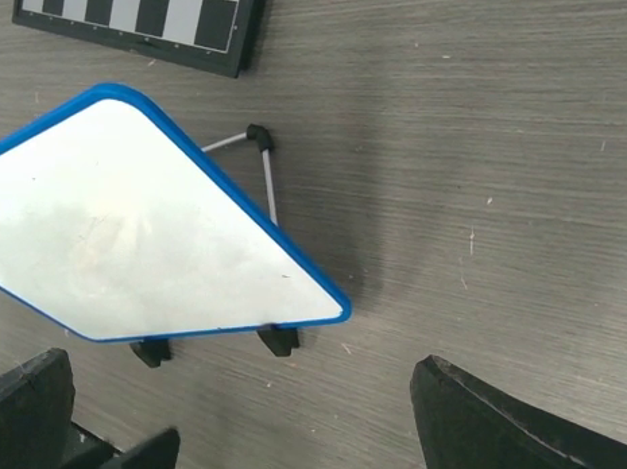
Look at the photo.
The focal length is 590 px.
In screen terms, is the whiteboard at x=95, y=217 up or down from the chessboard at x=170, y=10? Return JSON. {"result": "down"}
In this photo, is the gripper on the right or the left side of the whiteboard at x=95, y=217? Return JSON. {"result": "right"}
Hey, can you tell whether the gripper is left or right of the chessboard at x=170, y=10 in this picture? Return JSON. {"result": "right"}
